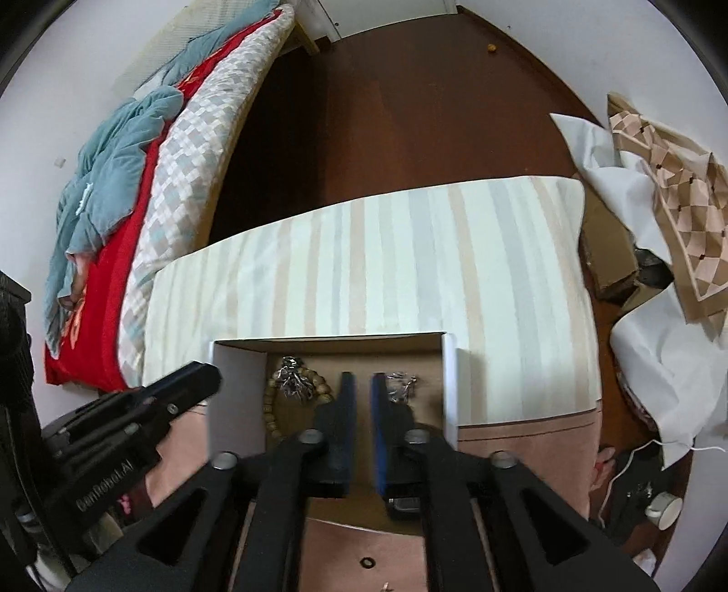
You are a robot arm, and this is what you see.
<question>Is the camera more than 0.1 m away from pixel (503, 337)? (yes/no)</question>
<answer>yes</answer>
